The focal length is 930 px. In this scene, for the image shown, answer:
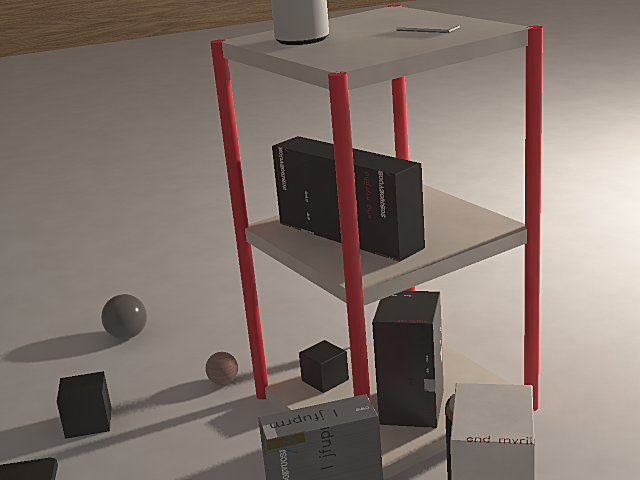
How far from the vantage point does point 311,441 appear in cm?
75.6

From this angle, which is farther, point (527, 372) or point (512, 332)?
point (512, 332)

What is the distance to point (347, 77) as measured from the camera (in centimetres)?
76.9

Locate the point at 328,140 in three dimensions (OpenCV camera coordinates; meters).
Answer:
(0.018, -0.216, 2.007)

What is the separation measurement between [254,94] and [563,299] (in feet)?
4.447

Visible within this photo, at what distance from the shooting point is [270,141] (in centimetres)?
203.6

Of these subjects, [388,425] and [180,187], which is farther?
[180,187]

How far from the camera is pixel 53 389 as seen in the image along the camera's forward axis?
3.788ft

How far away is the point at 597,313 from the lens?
47.87 inches

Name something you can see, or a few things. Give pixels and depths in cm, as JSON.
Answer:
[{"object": "ball", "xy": [221, 368], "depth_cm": 110.9}]

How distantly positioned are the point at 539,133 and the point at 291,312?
0.507 metres

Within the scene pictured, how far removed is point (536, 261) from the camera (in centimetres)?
95.5

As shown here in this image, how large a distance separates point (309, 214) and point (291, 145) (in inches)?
2.94

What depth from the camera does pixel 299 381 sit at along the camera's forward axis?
109.4cm

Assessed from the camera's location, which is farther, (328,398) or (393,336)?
(328,398)

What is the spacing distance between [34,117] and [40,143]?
0.850 feet

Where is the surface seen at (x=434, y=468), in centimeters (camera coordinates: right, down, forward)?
(11.7, 23.4, 95.0)

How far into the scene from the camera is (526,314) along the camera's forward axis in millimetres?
983
